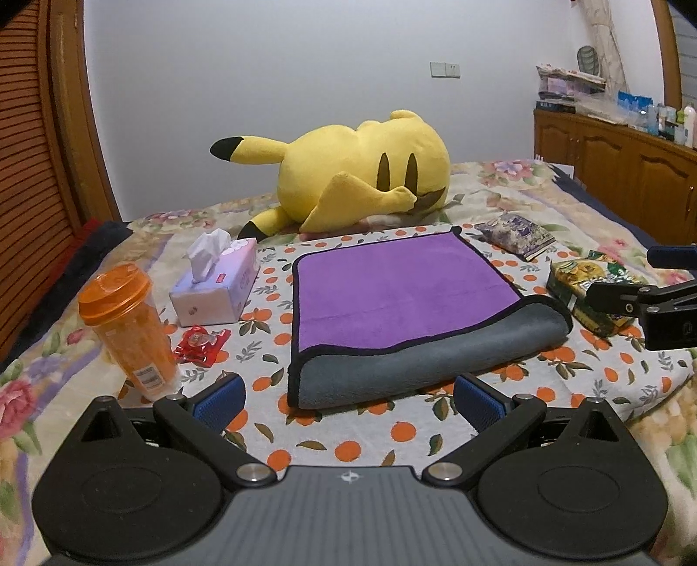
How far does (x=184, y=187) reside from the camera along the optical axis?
1.58m

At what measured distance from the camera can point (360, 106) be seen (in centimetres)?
148.0

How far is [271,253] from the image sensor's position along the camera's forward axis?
584 millimetres

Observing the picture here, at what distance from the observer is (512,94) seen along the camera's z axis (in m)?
1.46

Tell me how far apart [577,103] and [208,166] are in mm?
2033

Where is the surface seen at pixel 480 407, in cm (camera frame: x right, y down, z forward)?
(4.9, 4.0, 11.2)

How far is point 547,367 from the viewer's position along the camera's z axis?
0.29 metres

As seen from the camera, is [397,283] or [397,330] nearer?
[397,330]

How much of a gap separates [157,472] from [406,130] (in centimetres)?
72.5

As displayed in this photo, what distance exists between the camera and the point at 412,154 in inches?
24.59

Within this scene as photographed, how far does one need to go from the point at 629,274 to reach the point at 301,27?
67.99 inches

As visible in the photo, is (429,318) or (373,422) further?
(429,318)

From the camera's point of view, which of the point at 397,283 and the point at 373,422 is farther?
the point at 397,283

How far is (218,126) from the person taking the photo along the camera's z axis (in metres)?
1.43

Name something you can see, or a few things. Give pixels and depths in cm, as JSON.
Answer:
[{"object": "green packet", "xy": [576, 276], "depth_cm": 34.6}, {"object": "purple packet", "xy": [516, 235], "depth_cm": 49.0}, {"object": "red wrapper", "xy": [203, 346], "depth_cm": 35.4}, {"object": "tissue box", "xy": [218, 283], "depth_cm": 38.6}, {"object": "orange-print cloth", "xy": [349, 440], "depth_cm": 25.3}, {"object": "yellow plush", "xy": [349, 183], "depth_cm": 56.0}]

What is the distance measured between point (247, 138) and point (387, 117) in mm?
1193

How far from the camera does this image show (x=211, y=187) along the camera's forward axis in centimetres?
161.1

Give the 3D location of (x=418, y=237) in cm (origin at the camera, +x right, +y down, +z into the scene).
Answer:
(12.1, -11.5, 56.6)
